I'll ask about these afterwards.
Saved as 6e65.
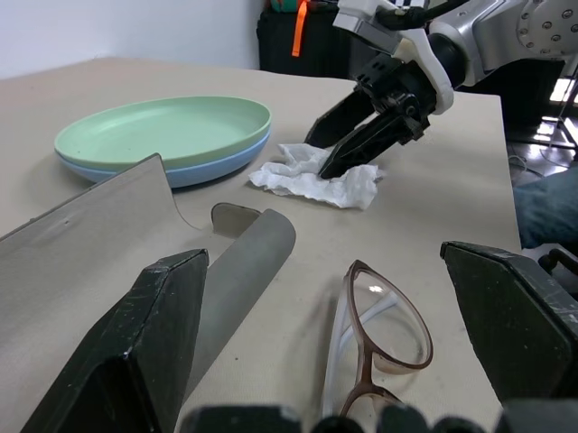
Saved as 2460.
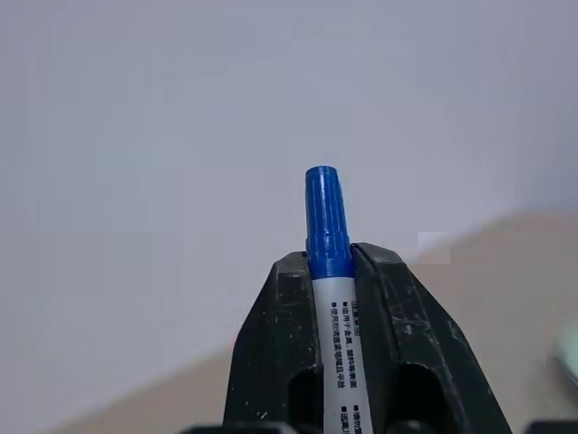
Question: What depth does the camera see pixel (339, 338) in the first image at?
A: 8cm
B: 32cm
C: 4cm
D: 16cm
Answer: D

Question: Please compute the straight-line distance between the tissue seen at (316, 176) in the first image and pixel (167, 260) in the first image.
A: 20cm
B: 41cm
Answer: A

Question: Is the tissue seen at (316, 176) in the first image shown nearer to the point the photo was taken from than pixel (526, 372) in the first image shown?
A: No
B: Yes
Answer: A

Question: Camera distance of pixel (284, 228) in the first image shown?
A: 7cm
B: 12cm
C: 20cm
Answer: C

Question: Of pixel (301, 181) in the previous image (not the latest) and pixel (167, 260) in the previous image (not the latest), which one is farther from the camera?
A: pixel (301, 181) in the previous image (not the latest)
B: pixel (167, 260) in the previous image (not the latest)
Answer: A

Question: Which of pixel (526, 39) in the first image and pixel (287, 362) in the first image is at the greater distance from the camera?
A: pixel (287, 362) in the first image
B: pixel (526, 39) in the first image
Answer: B

